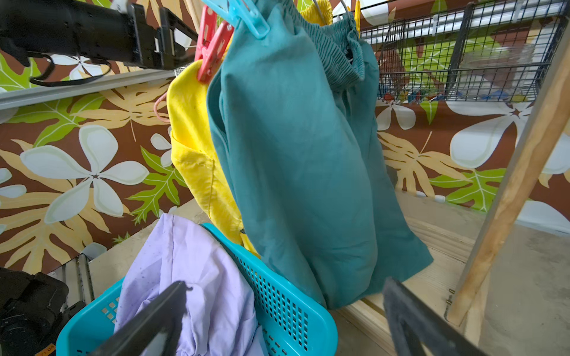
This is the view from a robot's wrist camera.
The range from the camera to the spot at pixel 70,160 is 21 in.
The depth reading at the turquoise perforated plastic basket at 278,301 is 12 in.
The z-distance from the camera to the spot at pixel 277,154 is 6 in.
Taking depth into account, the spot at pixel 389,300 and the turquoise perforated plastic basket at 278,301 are 10 in apart.
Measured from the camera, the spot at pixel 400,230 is 16 in away.
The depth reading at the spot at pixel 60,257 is 22 in.
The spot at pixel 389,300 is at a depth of 4 in.
